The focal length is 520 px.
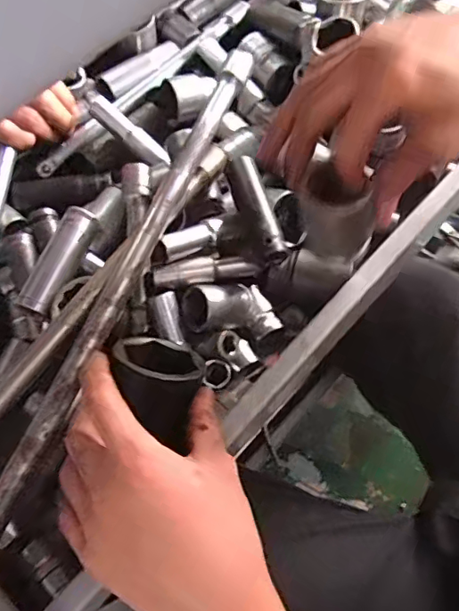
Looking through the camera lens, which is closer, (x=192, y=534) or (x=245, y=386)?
(x=192, y=534)

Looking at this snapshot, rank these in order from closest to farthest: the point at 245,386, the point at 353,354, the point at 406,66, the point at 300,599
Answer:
1. the point at 406,66
2. the point at 245,386
3. the point at 300,599
4. the point at 353,354

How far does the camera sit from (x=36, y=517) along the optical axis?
1.073 ft

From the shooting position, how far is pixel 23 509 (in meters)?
0.329

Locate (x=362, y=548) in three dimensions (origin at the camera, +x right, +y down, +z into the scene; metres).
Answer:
(0.103, 0.188, 0.405)

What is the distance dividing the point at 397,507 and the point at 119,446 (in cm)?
58.7

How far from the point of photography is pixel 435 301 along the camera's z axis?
0.495m

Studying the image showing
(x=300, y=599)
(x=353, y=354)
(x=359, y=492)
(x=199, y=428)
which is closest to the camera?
(x=199, y=428)

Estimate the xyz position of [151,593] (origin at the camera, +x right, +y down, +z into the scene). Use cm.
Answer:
(-3.4, 12.7, 23.0)

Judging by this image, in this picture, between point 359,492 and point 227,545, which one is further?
point 359,492

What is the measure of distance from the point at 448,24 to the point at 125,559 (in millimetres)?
291

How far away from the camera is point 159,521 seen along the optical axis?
228 millimetres

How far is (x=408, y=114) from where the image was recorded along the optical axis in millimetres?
257

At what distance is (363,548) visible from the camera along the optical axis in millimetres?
404

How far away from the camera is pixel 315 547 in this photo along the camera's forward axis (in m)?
0.405

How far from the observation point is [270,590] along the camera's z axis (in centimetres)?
23.0

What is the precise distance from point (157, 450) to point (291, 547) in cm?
21.6

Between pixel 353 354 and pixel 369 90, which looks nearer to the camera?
pixel 369 90

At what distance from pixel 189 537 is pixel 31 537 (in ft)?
0.470

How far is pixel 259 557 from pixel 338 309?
15.8 cm

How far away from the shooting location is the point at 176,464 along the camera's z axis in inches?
9.60

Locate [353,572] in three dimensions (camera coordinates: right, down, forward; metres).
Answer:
(0.094, 0.202, 0.394)

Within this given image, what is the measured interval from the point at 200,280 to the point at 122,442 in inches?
5.69
